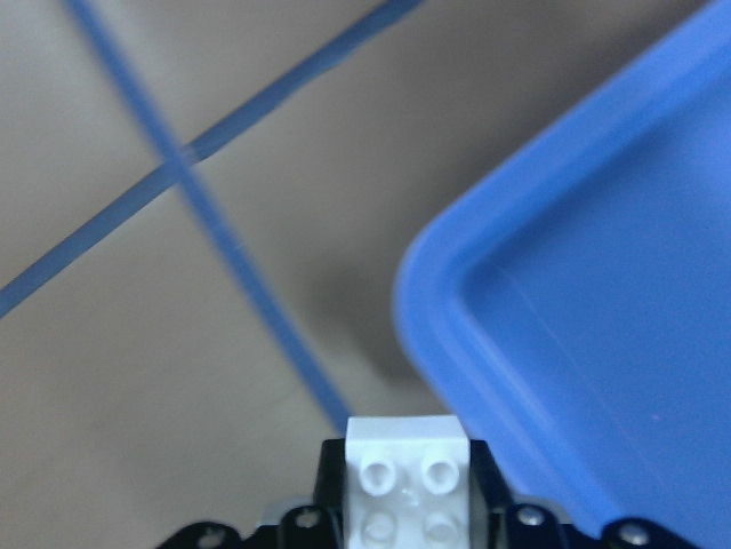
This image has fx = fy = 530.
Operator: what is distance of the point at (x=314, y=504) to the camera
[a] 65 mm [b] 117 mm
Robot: b
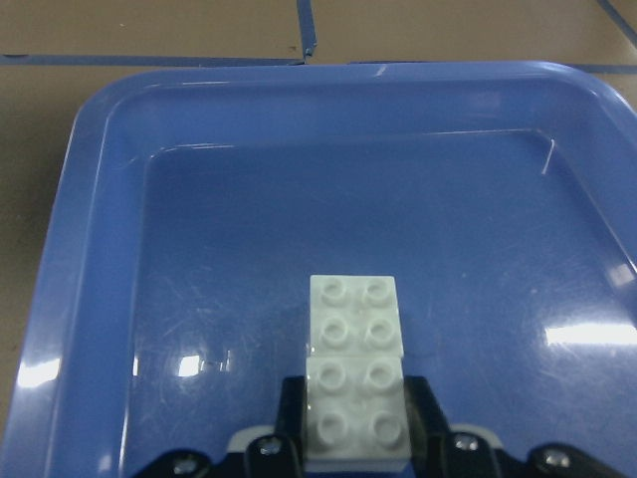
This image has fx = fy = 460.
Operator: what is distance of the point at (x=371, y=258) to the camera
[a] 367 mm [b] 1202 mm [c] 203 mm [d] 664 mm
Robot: c
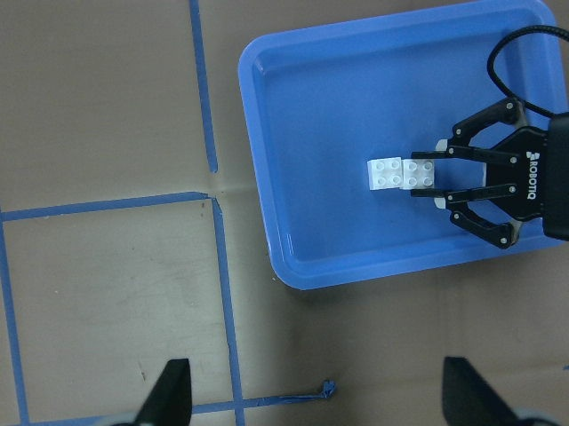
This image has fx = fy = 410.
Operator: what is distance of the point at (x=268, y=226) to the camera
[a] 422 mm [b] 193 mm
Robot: a
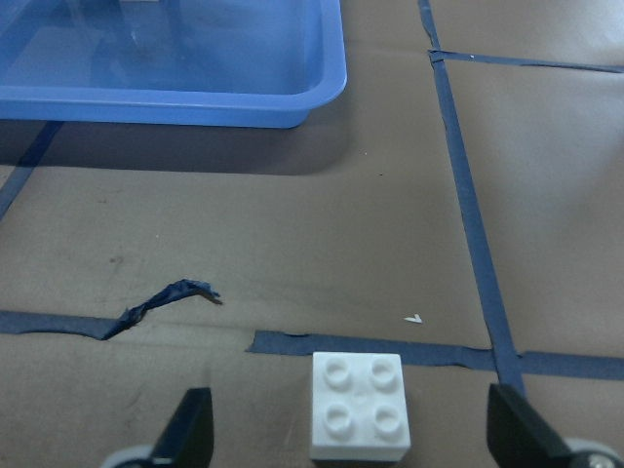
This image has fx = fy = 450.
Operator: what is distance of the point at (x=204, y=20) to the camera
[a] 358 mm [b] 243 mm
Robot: a
